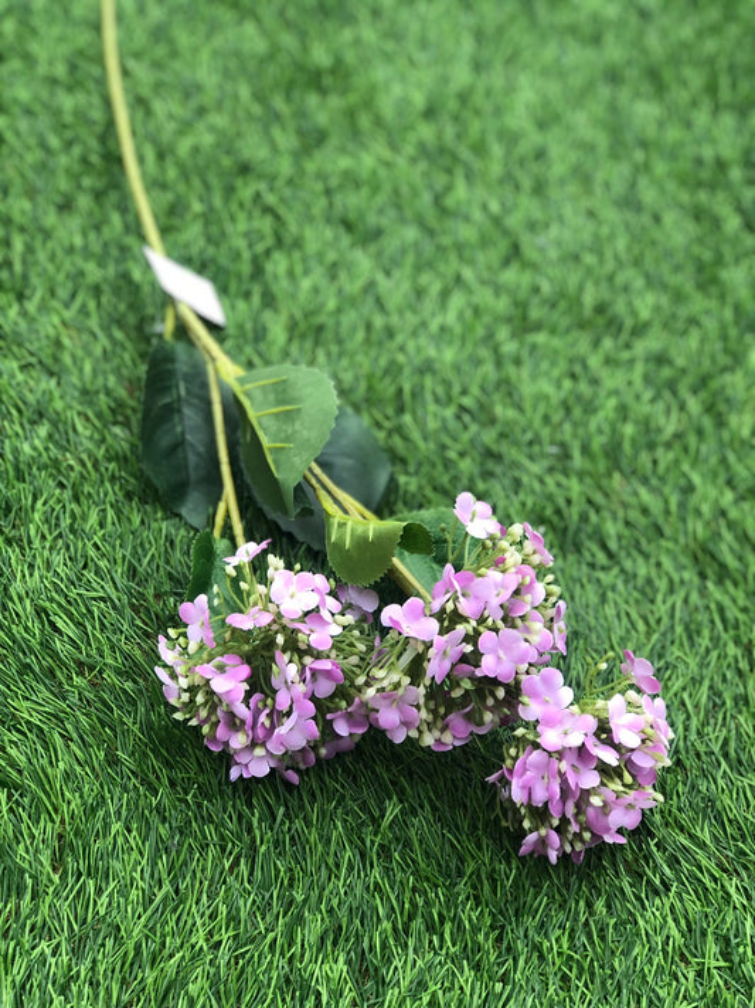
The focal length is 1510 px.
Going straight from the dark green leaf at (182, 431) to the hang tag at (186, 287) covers 90 millimeters.
